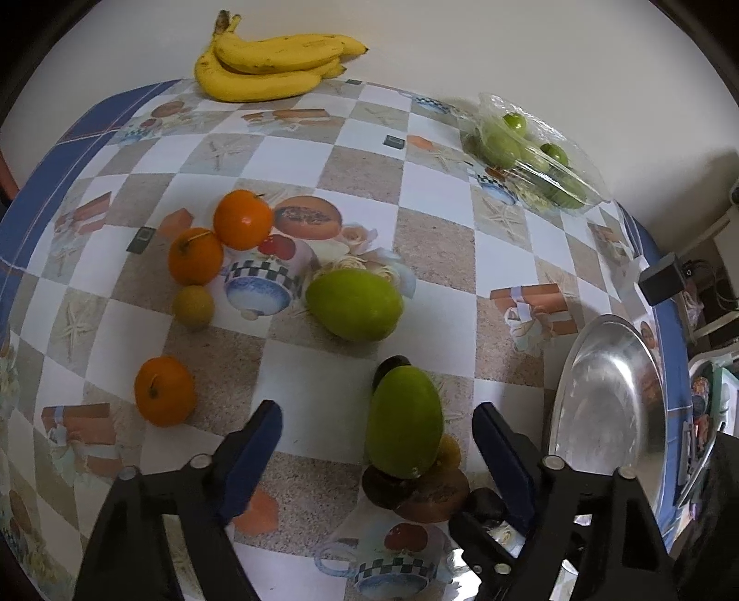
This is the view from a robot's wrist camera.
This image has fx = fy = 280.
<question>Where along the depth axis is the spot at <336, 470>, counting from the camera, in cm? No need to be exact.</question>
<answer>About 14cm.</answer>
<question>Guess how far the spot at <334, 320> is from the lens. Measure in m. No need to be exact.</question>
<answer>About 0.15m.</answer>
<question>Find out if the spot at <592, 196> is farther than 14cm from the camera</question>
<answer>Yes.</answer>
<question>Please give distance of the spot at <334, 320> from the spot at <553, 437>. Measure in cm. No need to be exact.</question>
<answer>About 15cm.</answer>
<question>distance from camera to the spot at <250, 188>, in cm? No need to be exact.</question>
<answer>About 19cm.</answer>
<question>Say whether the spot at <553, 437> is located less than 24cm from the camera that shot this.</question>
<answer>Yes.</answer>
